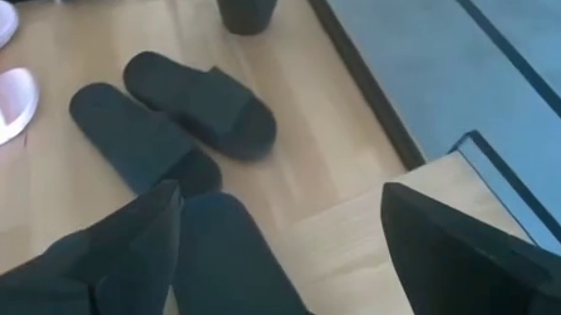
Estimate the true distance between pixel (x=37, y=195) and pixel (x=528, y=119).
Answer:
about 192.2 centimetres
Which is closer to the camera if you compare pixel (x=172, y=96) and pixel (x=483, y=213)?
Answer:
pixel (x=483, y=213)
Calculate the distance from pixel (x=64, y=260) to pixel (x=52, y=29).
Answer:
about 69.6 centimetres
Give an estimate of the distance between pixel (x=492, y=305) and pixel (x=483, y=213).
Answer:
about 35.0 centimetres
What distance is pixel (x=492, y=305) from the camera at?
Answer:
about 6.8 centimetres
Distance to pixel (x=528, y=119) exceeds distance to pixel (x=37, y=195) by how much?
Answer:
about 133.0 centimetres
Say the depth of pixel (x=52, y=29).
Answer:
about 62.8 centimetres
